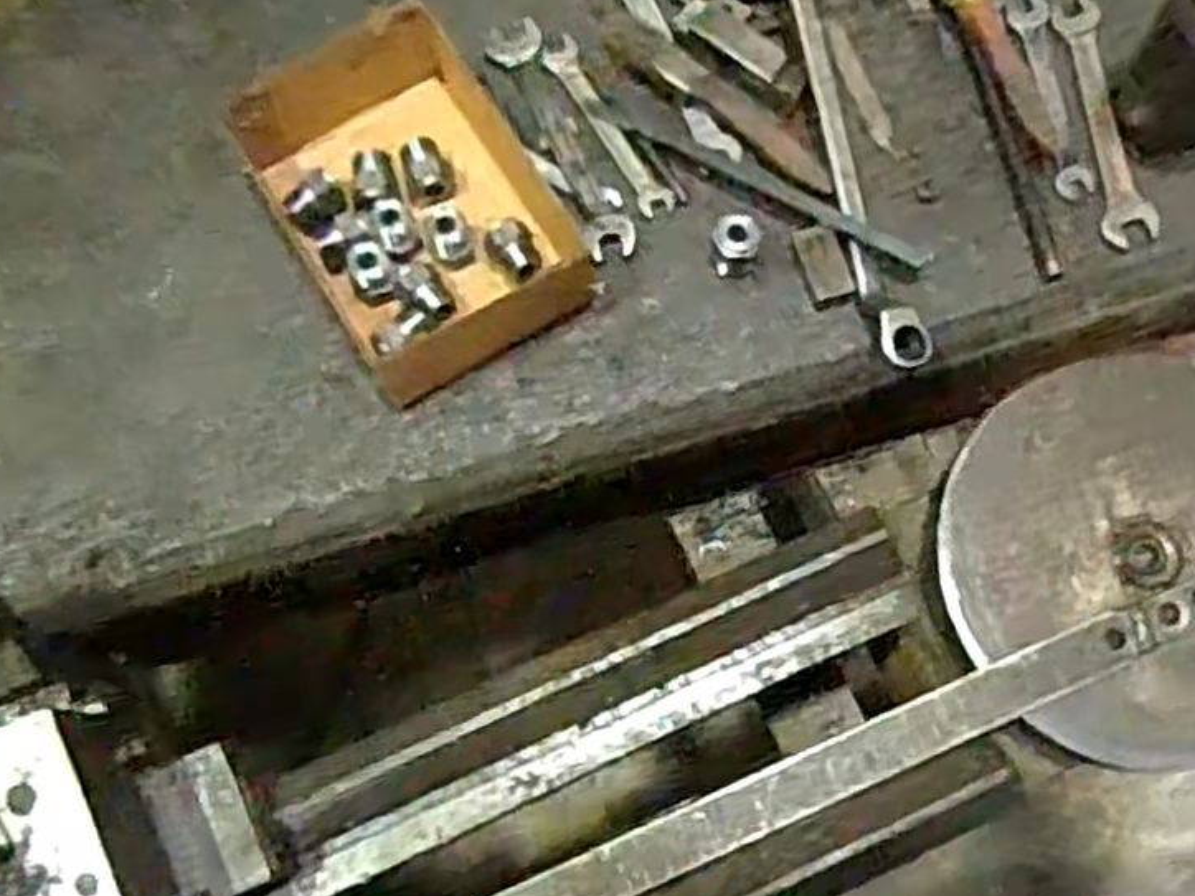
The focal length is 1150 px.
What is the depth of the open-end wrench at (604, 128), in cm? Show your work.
Edges: (551, 42), (665, 212)
Physical size across the line of sight ≈ 10.5 cm
Size in pixels = sqrt((665 - 551)^2 + (212 - 42)^2) = 205 px
Distance from the camera = focal length * physical size / size in pixels = 1150 * 10.5 / 205 = 58.9 cm
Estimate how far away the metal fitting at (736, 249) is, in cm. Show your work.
Edges: (735, 213), (735, 277)
Physical size across the line of sight ≈ 3.2 cm
Size in pixels = 277 - 213 = 64 px
Distance from the camera = focal length * physical size / size in pixels = 1150 * 3.2 / 64 = 57.5 cm
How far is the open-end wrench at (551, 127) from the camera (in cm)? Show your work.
Edges: (502, 29), (618, 259)
Physical size across the line of sight ≈ 13.2 cm
Size in pixels = sqrt((618 - 502)^2 + (259 - 29)^2) = 258 px
Distance from the camera = focal length * physical size / size in pixels = 1150 * 13.2 / 258 = 58.8 cm
